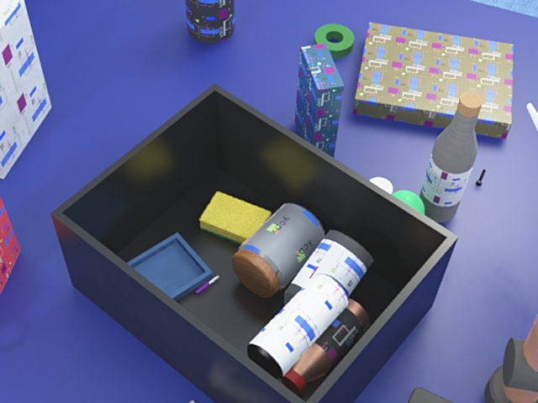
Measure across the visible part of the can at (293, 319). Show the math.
Real size ≈ 5.1 cm
Opposite edges: (282, 309), (315, 339)
Size in pixels = sqrt((315 - 282)^2 + (339 - 309)^2) = 45 px
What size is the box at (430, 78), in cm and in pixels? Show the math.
Real size ≈ 25.1 cm
Opposite edges: (360, 67), (512, 92)
Size in pixels = sqrt((512 - 360)^2 + (92 - 67)^2) = 154 px
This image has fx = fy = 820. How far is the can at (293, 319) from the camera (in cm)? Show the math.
Depth = focal length * real size / size in pixels = 820 * 5.1 / 45 = 92.9 cm
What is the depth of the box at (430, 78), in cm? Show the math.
Depth = focal length * real size / size in pixels = 820 * 25.1 / 154 = 133.6 cm
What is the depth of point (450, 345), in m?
1.104
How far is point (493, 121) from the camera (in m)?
1.307
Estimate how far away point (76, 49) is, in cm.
143.0
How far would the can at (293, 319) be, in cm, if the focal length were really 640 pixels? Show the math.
Depth = focal length * real size / size in pixels = 640 * 5.1 / 45 = 72.5 cm
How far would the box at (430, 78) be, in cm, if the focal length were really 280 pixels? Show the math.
Depth = focal length * real size / size in pixels = 280 * 25.1 / 154 = 45.6 cm
